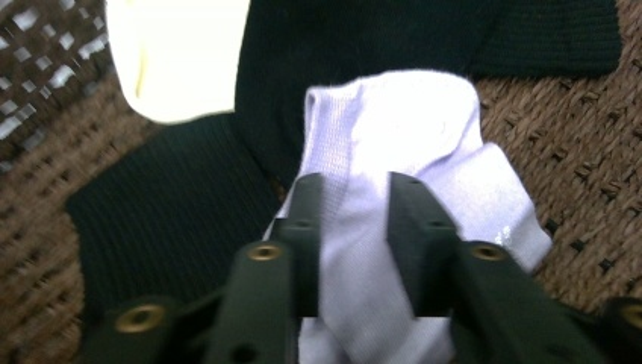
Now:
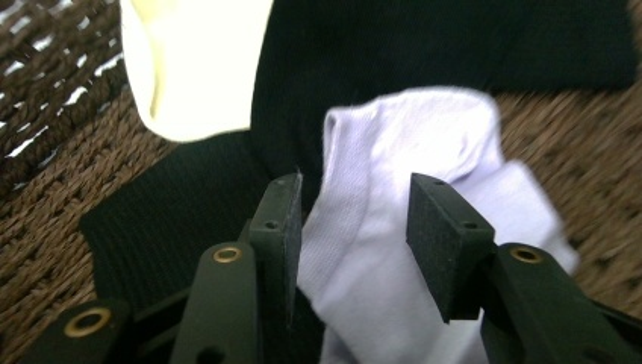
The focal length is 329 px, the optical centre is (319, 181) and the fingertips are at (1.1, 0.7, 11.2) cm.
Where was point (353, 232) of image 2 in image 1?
[333, 211]
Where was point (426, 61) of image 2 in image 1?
[406, 44]
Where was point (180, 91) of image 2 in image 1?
[165, 73]
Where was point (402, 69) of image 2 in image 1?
[382, 51]
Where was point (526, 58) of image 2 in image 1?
[508, 44]
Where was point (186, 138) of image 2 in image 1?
[172, 120]
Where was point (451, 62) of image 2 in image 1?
[432, 46]
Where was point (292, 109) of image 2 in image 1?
[276, 91]
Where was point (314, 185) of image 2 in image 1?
[294, 163]
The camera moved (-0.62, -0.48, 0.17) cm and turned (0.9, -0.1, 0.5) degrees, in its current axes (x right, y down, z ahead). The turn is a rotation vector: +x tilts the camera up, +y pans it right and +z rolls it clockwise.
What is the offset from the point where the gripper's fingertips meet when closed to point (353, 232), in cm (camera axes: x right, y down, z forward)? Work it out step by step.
In image 1: (333, 211)
Lens distortion: small
Corrected for the turn = (333, 211) rotated by (-0.9, 0.1, -0.5) degrees = (334, 216)
Parallax in x = 334 − 353 = -19 px
Pixels from centre = 334 − 319 = 15 px
Depth = (focal length × move right − pixels from centre × move ahead) / parallax = (329 × (-0.62) − 15 × 0.17) / (-19) = (-203.98 − 2.55) / (-19) = -206.53 / (-19) = 10.9 cm
Right of the camera = (x − centre x) × depth / focal length = (353 − 319) × 10.9 / 329 = 1.1 cm
Down from the camera = (y − centre y) × depth / focal length = (232 − 181) × 10.9 / 329 = 1.7 cm
Offset = (right, down, depth) − fingertips = (1.1, 1.7, 10.9) − (1.1, 0.7, 11.2) = (0.0, 1.0, -0.3) cm
Would closing now pinch that exact spot? yes
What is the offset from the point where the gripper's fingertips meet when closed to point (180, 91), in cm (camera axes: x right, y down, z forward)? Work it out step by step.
In image 1: (165, 73)
Lens distortion: small, but the point shifts too little to triangulate reliably
Estimated depth ≈ 12.7 cm
Right of the camera = (x − centre x) × depth / focal length = (180 − 319) × 12.7 / 329 = -5.4 cm
Down from the camera = (y − centre y) × depth / focal length = (91 − 181) × 12.7 / 329 = -3.5 cm
Offset = (right, down, depth) − fingertips = (-5.4, -3.5, 12.7) − (1.1, 0.7, 11.2) = (-6.5, -4.2, 1.5) cm
Would closing now pinch that exact spot? no
